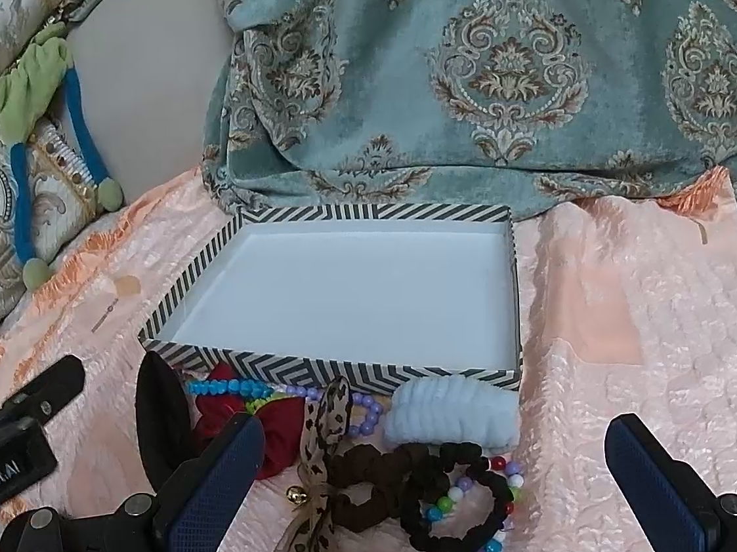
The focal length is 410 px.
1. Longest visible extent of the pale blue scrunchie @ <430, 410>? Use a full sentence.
The length of the pale blue scrunchie @ <430, 410> is about 8.0 centimeters.
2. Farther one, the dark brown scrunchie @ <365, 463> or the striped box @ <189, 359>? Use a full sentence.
Between the dark brown scrunchie @ <365, 463> and the striped box @ <189, 359>, the greater distance from the camera belongs to the striped box.
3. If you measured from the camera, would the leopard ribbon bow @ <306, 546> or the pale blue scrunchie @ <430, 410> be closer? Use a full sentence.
Looking at the leopard ribbon bow @ <306, 546> and the pale blue scrunchie @ <430, 410>, the camera sits closer to the leopard ribbon bow.
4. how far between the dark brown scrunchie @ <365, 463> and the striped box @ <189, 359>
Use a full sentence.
The dark brown scrunchie @ <365, 463> and the striped box @ <189, 359> are 18.3 centimeters apart.
